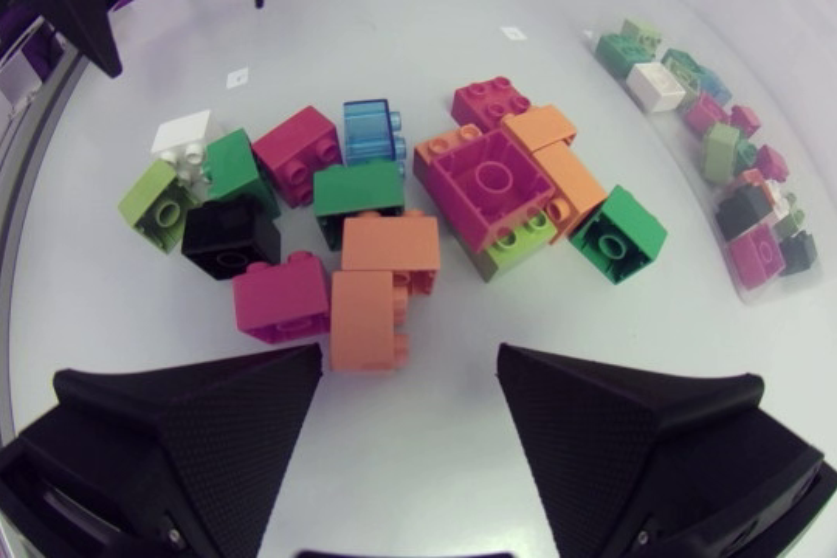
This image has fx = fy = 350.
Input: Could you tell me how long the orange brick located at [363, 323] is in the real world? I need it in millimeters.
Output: 30 mm.
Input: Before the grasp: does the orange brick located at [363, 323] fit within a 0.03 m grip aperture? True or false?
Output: True.
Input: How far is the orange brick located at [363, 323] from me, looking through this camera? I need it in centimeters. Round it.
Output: 10 cm.
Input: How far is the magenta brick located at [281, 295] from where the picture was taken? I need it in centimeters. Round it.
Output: 11 cm.
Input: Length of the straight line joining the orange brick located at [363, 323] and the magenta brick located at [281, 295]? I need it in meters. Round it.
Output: 0.03 m.
